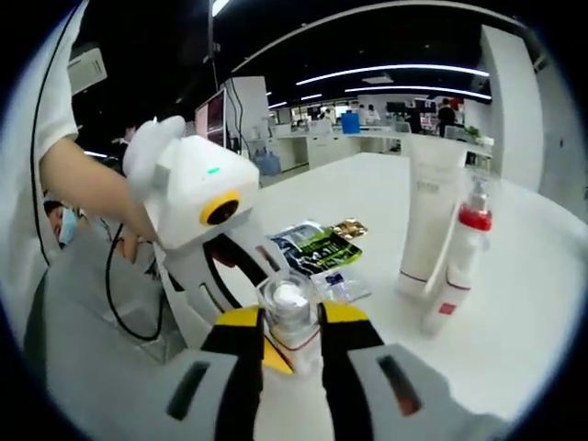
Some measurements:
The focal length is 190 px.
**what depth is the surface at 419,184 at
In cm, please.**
~14.9 centimetres.

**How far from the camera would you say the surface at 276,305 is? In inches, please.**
~3.5 inches.

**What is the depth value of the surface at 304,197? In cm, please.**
~54.3 centimetres.

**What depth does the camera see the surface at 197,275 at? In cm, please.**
~12.2 centimetres.

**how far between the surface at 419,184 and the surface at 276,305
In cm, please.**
~15.9 centimetres.

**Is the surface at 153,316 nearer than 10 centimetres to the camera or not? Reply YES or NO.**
NO.

